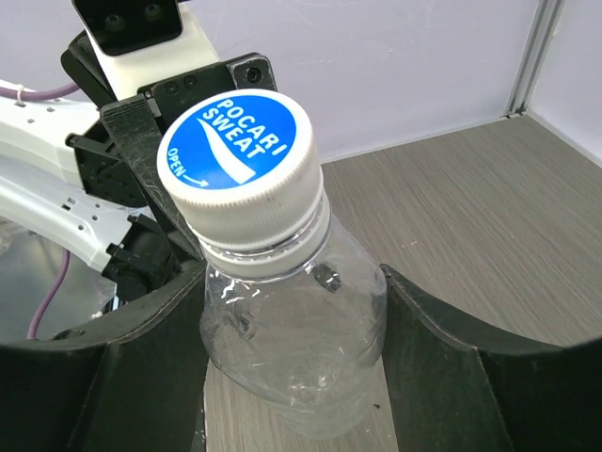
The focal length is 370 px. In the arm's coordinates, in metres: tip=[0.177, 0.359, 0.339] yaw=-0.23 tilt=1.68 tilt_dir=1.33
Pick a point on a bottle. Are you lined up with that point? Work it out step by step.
Bottle: at (293, 320)
Where the gripper would land if lowered vertically: below the picture
Error right in the picture ≈ 0.003 m
Error up in the picture ≈ -0.036 m (measured in the arm's xy plane; from this camera angle, the point appears above the landing spot)
Picture right, in the arm's axes = (cos(yaw), sin(yaw)) = (cos(-0.23), sin(-0.23)) = (0.974, -0.228)
Picture up, in the arm's axes = (-sin(yaw), cos(yaw)) = (0.228, 0.974)
Move = error right × picture right + error up × picture up = 0.003 × (0.974, -0.228) + (-0.036) × (0.228, 0.974) = (-0.005, -0.036) m
Target = tip + move = (0.177, 0.359) + (-0.005, -0.036) = (0.172, 0.323) m
Length of the move = √((-0.005)² + (-0.036)²) = 0.036 m
Lined up (within 0.02 m)? 0.036 ≥ 0.02, so no
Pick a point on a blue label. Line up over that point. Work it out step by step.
Blue label: at (237, 138)
Where the gripper would land if lowered vertically: below the picture
Error right in the picture ≈ -0.002 m
Error up in the picture ≈ -0.025 m (measured in the arm's xy plane; from this camera angle, the point appears above the landing spot)
Picture right, in the arm's axes = (cos(yaw), sin(yaw)) = (cos(-0.23), sin(-0.23)) = (0.974, -0.228)
Picture up, in the arm's axes = (-sin(yaw), cos(yaw)) = (0.228, 0.974)
Move = error right × picture right + error up × picture up = -0.002 × (0.974, -0.228) + (-0.025) × (0.228, 0.974) = (-0.008, -0.024) m
Target = tip + move = (0.177, 0.359) + (-0.008, -0.024) = (0.169, 0.335) m
Length of the move = √((-0.008)² + (-0.024)²) = 0.025 m
Lined up to begin with (within 0.02 m)? 0.025 ≥ 0.02, so no
